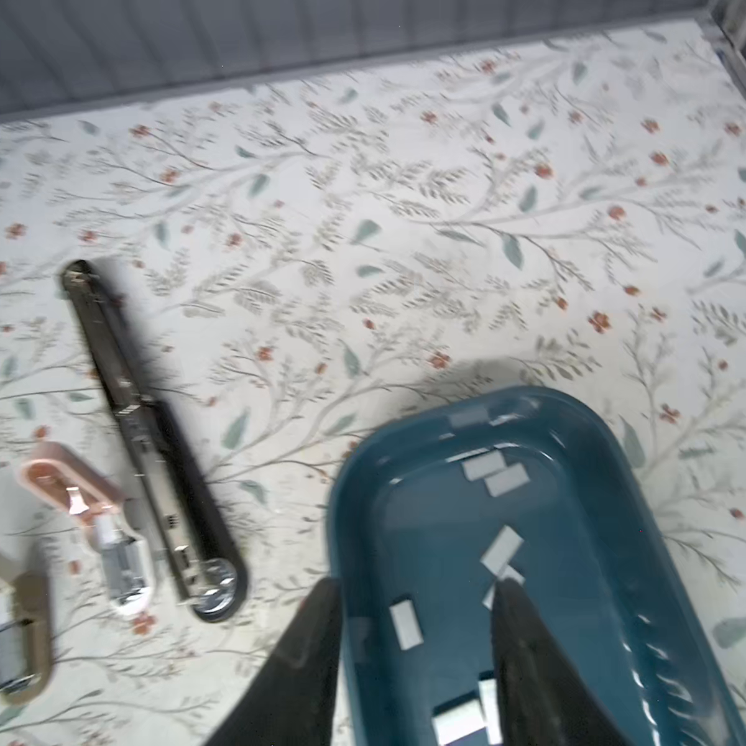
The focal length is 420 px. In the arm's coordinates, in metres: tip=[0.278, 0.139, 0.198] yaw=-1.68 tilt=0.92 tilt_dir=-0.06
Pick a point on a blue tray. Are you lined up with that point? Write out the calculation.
Blue tray: pixel (416, 521)
Spot straight below the gripper: (432, 586)
Offset right in the image ≈ -0.010 m
Offset up in the image ≈ 0.036 m
Image right, in the arm's axes = (cos(yaw), sin(yaw)) = (cos(-1.68), sin(-1.68)) = (-0.109, -0.994)
Image up, in the arm's axes = (-sin(yaw), cos(yaw)) = (0.994, -0.109)
Move = offset right × image right + offset up × image up = -0.010 × (-0.109, -0.994) + 0.036 × (0.994, -0.109) = (0.037, 0.006) m
Target = tip + move = (0.278, 0.139) + (0.037, 0.006) = (0.315, 0.145) m
Length of the move = √(0.037² + 0.006²) = 0.037 m
Lined up (within 0.02 m)? 0.037 ≥ 0.02, so no
